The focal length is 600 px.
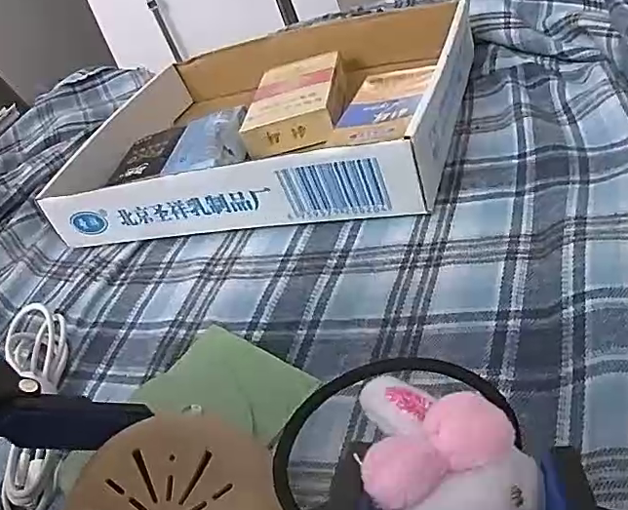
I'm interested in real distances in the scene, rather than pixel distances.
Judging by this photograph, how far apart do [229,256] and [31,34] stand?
337.3 centimetres

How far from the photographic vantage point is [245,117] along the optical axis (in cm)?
37.6

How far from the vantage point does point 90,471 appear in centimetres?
18.1

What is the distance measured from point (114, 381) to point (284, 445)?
0.108 metres

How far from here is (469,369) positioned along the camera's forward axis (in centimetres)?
19.2

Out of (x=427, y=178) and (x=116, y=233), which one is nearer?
(x=427, y=178)

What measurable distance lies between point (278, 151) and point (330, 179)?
0.327 ft

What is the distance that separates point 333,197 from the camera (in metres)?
0.272

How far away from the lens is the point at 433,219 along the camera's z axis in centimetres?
26.1

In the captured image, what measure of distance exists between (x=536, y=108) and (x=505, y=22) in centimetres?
10.0

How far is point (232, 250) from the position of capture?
0.986 ft

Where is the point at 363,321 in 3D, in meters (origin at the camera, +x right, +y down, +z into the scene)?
(0.019, 0.025, 0.228)

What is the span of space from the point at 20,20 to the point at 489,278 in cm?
347.0

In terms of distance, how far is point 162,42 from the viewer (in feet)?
6.061

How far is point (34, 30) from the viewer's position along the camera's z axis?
9.816 ft

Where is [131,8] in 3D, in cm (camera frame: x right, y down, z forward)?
(-62.8, -79.6, 178.4)

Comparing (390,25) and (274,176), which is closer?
(274,176)

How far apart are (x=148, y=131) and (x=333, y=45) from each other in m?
0.151

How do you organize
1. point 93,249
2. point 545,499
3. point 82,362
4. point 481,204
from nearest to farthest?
point 545,499
point 481,204
point 82,362
point 93,249

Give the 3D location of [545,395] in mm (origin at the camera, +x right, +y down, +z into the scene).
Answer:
(71, 43, 172)

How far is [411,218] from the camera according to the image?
0.878 ft

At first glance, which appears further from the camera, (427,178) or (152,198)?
(152,198)

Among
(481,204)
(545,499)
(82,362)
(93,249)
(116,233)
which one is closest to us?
(545,499)
